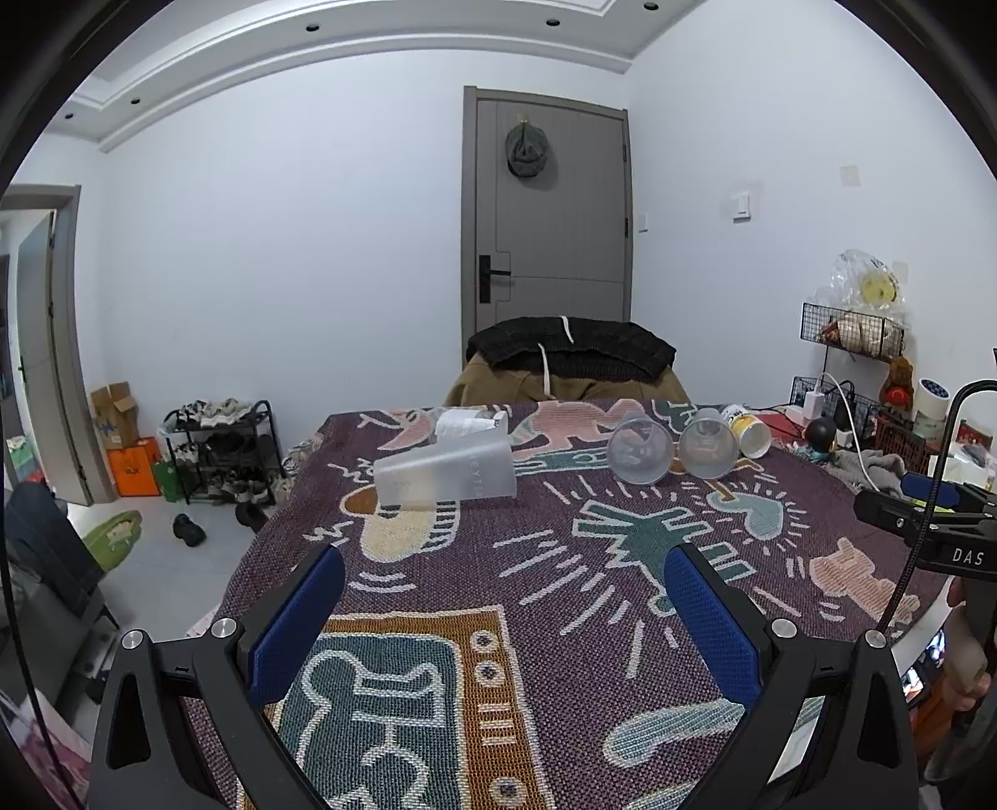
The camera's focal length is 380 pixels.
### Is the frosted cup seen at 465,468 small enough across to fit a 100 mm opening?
Yes

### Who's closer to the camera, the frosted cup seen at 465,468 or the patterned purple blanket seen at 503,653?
patterned purple blanket

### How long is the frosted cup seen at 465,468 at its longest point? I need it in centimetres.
15.1

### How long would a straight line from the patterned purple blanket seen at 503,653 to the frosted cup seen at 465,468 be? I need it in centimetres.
21.0

